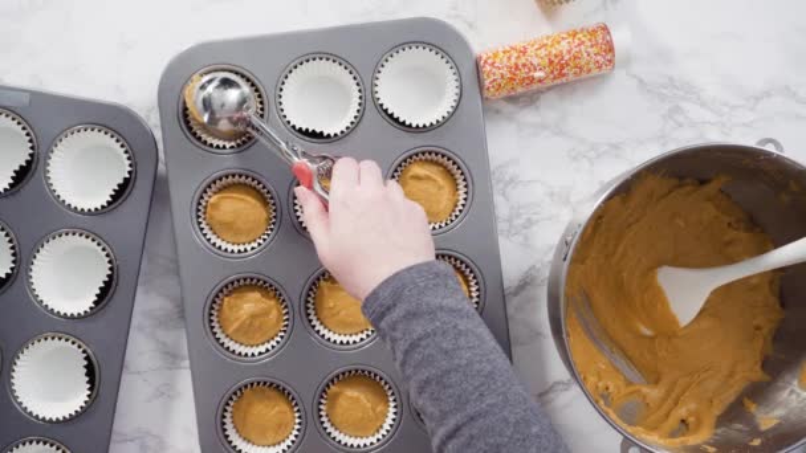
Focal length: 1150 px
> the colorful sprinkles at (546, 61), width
3.8 cm
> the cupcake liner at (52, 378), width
6.8 cm
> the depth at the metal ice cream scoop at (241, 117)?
84.5 cm
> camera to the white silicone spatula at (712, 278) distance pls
85.8 cm
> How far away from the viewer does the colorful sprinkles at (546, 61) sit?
90.3 cm
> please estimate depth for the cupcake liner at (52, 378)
90.2 cm
